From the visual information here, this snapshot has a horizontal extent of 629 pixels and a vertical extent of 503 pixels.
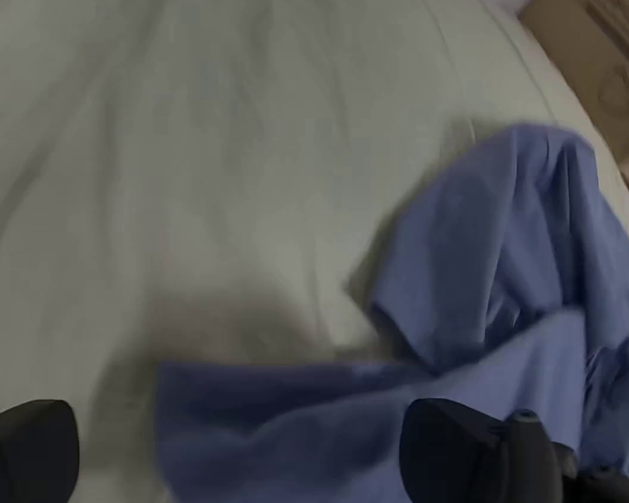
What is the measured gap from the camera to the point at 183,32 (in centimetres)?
16.2

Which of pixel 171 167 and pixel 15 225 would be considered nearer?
pixel 15 225

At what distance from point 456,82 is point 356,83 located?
13.0 centimetres

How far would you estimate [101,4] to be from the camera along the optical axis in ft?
0.495

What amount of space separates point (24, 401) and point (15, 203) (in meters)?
0.075

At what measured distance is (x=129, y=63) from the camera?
5.47 inches

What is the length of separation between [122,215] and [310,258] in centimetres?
7.5

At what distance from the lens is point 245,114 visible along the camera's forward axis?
15.2 cm

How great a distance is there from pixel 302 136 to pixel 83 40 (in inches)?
5.45

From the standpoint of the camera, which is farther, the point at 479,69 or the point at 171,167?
the point at 479,69

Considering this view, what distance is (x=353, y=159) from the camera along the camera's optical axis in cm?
16.7

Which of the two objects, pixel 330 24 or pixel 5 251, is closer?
pixel 5 251

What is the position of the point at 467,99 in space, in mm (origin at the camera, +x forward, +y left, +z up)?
(259, -137, 128)

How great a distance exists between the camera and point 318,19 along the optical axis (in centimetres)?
22.1

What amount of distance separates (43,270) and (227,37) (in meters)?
0.167

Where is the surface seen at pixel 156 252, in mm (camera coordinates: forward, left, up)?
(110, 56, 0)

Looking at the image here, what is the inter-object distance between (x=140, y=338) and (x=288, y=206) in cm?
7.9

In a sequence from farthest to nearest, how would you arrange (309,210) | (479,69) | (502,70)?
(502,70) → (479,69) → (309,210)

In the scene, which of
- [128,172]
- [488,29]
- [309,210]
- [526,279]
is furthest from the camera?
[488,29]

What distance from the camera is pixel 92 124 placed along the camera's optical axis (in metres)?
0.118

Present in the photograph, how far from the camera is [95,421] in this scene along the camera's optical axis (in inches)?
3.29

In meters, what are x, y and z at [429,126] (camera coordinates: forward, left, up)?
(0.211, -0.079, 0.082)

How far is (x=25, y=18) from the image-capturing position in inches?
4.94
